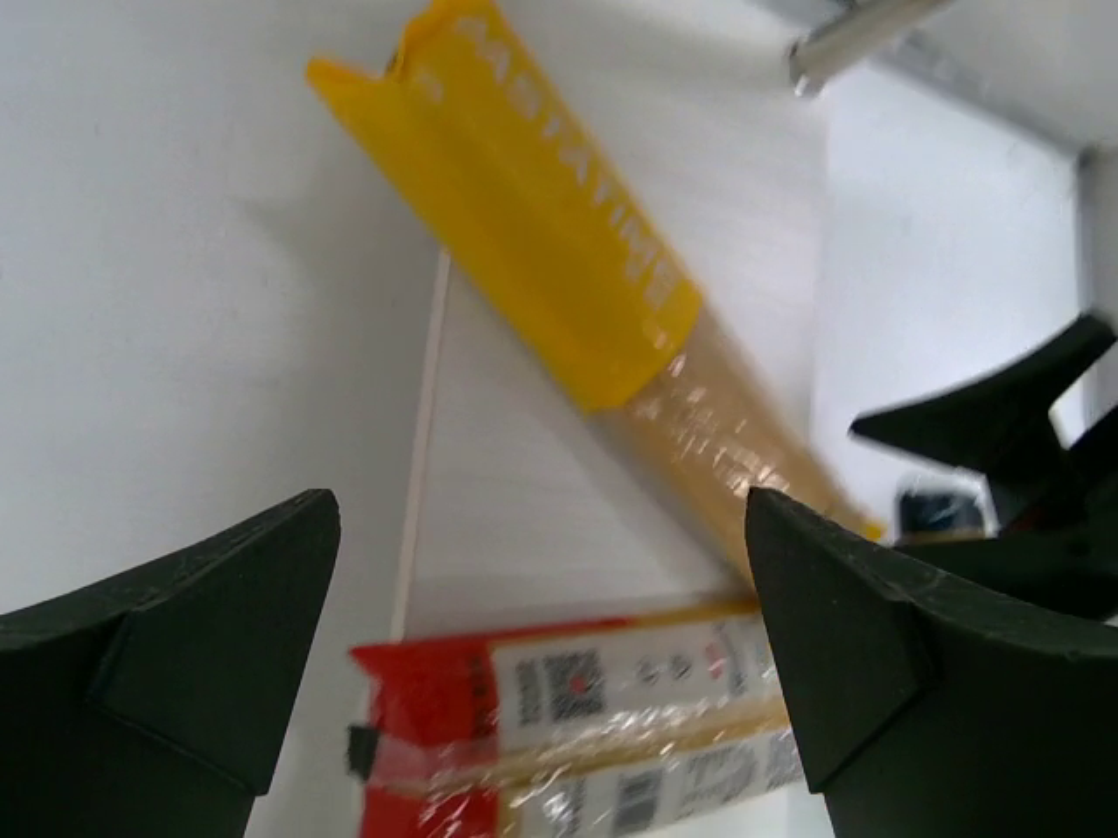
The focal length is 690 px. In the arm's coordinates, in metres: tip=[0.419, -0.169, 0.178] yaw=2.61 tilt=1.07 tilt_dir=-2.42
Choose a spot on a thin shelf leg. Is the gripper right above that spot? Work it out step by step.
Thin shelf leg: pixel (856, 35)
Where the gripper would land: (361, 499)
Offset right in the image ≈ 0.204 m
Offset up in the image ≈ 0.217 m
Image right, in the arm's axes = (cos(yaw), sin(yaw)) = (cos(2.61), sin(2.61)) = (-0.862, 0.507)
Image up, in the arm's axes = (-sin(yaw), cos(yaw)) = (-0.507, -0.862)
Move = offset right × image right + offset up × image up = 0.204 × (-0.862, 0.507) + 0.217 × (-0.507, -0.862) = (-0.286, -0.084) m
New position = tip + move = (0.419, -0.169) + (-0.286, -0.084) = (0.133, -0.253) m
Distance to move = √((-0.286)² + (-0.084)²) = 0.298 m
Lined up (within 0.02 m)? 0.298 ≥ 0.02, so no
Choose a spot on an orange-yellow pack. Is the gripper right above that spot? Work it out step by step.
Orange-yellow pack: pixel (524, 227)
Where the gripper would land: (361, 499)
Offset right in the image ≈ 0.036 m
Offset up in the image ≈ 0.098 m
Image right, in the arm's axes = (cos(yaw), sin(yaw)) = (cos(2.61), sin(2.61)) = (-0.862, 0.507)
Image up, in the arm's axes = (-sin(yaw), cos(yaw)) = (-0.507, -0.862)
Move = offset right × image right + offset up × image up = 0.036 × (-0.862, 0.507) + 0.098 × (-0.507, -0.862) = (-0.081, -0.066) m
New position = tip + move = (0.419, -0.169) + (-0.081, -0.066) = (0.338, -0.235) m
Distance to move = √((-0.081)² + (-0.066)²) = 0.104 m
Lined up (within 0.02 m)? 0.104 ≥ 0.02, so no
